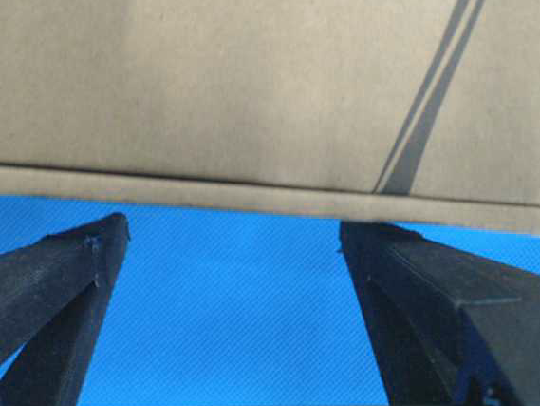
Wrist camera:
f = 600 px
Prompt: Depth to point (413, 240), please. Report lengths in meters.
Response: 0.134 m

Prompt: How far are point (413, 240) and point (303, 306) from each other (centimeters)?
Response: 6.6 cm

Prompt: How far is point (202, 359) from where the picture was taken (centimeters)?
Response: 19.0 cm

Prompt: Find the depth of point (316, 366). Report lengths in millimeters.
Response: 192 mm

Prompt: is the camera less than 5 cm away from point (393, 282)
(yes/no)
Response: No

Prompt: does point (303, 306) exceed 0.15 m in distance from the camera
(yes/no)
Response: Yes

